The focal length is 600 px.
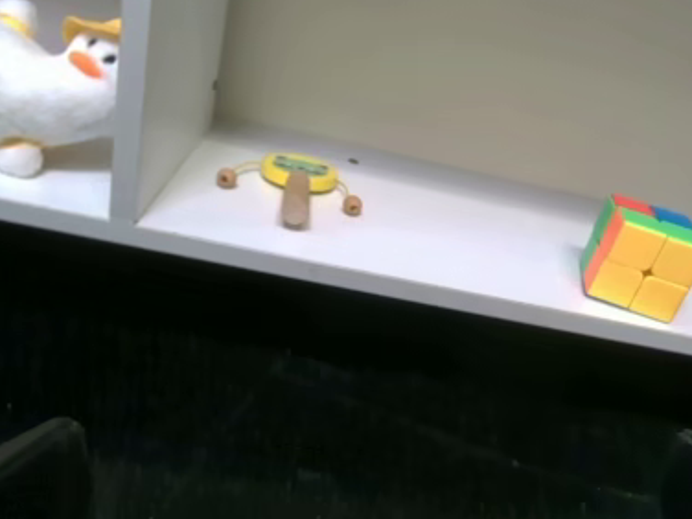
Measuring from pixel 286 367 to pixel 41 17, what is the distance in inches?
11.09

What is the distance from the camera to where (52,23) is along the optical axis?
0.405 m

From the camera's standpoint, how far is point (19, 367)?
337 mm

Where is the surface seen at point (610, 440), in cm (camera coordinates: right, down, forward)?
(16.8, 11.5, 37.4)

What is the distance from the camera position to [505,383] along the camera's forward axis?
15.93 inches

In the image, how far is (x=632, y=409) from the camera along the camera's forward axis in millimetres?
404

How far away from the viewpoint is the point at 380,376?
1.269ft

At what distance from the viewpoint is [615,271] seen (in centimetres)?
33.2

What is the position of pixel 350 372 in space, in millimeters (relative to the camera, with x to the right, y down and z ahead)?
(4, 72, 386)

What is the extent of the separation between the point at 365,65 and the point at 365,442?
0.261 metres

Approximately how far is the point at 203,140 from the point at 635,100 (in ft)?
1.044

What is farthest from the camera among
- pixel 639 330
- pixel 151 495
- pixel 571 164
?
pixel 571 164

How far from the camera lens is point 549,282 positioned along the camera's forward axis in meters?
0.350

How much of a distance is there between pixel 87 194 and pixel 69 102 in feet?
0.151

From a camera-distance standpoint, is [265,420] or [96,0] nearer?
[265,420]

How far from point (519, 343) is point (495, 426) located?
3.90 inches

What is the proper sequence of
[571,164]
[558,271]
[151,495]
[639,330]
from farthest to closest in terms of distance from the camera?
1. [571,164]
2. [558,271]
3. [639,330]
4. [151,495]

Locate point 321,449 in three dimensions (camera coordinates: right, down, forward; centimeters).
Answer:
(-1.3, 10.3, 32.7)

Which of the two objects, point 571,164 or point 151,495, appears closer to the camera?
point 151,495

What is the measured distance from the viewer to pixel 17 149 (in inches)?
12.21

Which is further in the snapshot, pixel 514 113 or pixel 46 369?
pixel 514 113

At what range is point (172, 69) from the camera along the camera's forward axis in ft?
1.019

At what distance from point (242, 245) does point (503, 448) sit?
0.192 m
